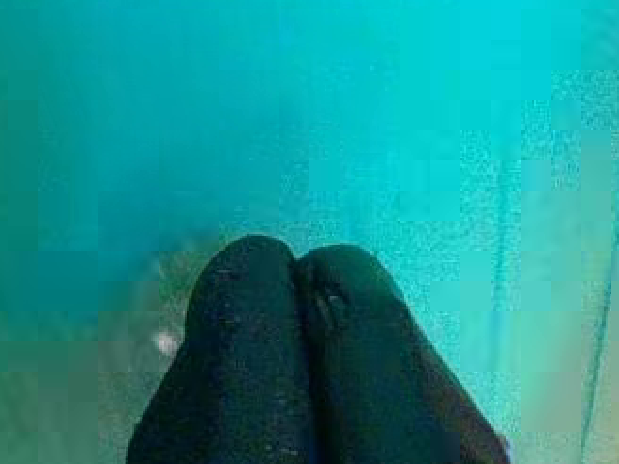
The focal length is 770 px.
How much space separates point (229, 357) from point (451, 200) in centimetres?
9.2

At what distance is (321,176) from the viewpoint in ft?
0.387

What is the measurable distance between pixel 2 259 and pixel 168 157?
0.024m

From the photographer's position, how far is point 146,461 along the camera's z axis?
0.066 metres

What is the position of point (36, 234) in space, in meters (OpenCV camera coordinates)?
(-0.031, 0.000, 0.083)

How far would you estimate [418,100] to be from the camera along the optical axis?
13.3cm

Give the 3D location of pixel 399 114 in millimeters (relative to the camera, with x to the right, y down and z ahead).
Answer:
(14, -19, 129)

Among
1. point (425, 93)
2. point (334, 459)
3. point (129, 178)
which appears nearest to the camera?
point (334, 459)

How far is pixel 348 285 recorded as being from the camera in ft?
0.275

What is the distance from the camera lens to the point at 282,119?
10.7 cm

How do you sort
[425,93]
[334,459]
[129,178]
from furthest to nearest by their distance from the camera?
1. [425,93]
2. [129,178]
3. [334,459]

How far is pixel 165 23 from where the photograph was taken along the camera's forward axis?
0.088 m

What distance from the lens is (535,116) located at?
0.569ft

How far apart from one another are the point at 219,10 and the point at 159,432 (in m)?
0.052

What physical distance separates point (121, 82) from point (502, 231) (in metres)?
0.114

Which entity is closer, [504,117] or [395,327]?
[395,327]

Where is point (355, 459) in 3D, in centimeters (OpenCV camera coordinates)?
(0.4, 1.8, 6.2)

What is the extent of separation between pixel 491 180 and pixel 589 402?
0.492ft

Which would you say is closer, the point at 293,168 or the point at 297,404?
the point at 297,404

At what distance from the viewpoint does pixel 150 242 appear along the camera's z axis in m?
0.096

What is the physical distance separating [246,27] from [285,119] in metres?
0.016

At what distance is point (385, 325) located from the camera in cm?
7.5

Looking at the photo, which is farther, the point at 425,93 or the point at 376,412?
the point at 425,93
